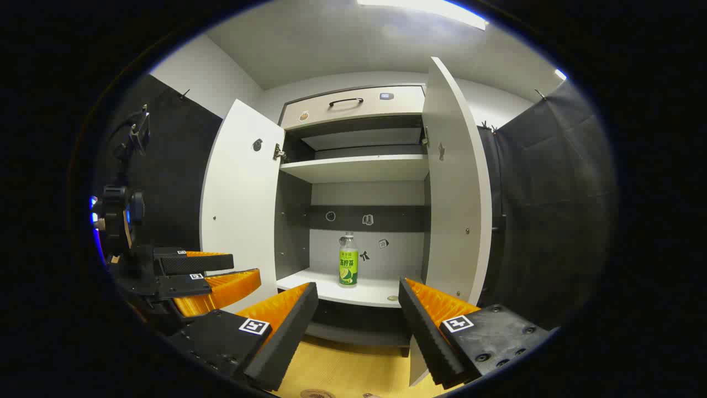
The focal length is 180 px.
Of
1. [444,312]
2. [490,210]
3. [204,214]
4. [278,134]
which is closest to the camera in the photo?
[444,312]

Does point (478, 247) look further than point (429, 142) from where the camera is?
No

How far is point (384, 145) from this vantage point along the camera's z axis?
2.353 ft

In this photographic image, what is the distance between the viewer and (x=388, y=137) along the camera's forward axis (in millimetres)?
632

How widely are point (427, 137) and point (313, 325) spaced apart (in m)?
0.796

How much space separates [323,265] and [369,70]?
2135 mm

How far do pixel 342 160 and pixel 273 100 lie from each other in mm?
1990

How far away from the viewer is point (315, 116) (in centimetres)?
51.5

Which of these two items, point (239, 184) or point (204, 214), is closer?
point (204, 214)

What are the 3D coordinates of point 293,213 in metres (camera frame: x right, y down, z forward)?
(-0.219, 0.039, 0.608)

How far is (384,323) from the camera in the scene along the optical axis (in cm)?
53.2

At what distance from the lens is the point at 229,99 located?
1.233 metres

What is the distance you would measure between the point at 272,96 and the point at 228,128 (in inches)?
80.14

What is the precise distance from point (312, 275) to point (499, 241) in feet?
3.324

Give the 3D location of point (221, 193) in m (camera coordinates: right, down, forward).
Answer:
(-0.302, -0.027, 0.318)

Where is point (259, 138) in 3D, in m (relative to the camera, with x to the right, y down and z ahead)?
(-0.275, -0.214, 0.427)

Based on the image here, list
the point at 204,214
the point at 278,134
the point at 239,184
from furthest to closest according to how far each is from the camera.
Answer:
the point at 278,134 > the point at 239,184 > the point at 204,214

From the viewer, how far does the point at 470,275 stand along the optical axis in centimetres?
15.4

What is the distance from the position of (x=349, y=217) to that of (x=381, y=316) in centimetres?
49.9

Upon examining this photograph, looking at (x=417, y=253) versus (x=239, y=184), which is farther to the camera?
(x=417, y=253)

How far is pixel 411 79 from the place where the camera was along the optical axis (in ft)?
4.270

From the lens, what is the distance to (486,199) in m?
0.150

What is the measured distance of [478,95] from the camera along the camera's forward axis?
1.071m
